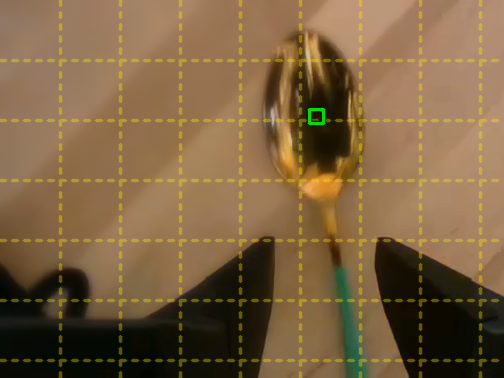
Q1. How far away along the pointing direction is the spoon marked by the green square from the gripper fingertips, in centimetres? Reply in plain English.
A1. 3.4 centimeters in the pointing direction.

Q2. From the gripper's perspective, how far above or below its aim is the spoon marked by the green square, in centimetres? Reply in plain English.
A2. 3.9 centimeters up.

